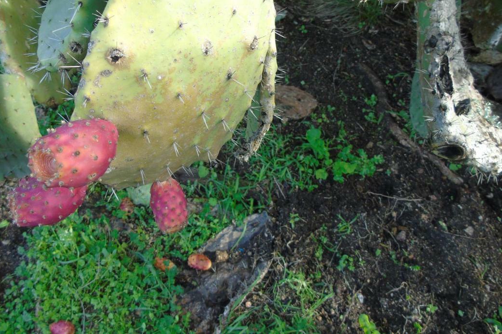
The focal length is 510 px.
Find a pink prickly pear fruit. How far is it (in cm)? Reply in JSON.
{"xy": [73, 153], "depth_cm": 42.4}
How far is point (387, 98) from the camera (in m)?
0.920
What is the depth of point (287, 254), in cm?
76.6
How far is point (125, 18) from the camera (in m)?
0.472
